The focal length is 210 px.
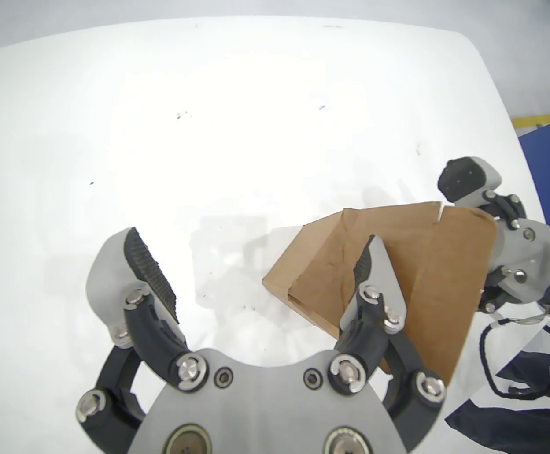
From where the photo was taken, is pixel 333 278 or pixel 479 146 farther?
pixel 479 146

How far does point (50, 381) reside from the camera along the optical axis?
15.7 cm

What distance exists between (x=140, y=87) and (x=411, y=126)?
1.193 ft

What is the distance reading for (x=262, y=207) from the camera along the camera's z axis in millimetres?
235

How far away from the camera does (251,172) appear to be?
237 mm

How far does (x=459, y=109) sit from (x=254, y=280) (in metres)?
0.450

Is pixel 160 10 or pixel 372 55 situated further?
pixel 372 55

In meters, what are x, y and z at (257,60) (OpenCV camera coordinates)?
(-0.021, -0.209, 0.260)

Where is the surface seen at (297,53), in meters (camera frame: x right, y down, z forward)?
(0.031, -0.233, 0.279)

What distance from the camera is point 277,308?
0.735 feet

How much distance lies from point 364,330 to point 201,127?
24.1cm

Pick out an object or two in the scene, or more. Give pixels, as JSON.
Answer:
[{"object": "carton", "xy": [415, 275]}]

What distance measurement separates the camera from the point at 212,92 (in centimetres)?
23.8

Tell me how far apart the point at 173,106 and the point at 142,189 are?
9.9cm

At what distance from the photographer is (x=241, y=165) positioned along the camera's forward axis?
235 mm

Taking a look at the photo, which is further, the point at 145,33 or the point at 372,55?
the point at 372,55

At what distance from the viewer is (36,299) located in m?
0.164

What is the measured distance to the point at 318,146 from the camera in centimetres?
26.7
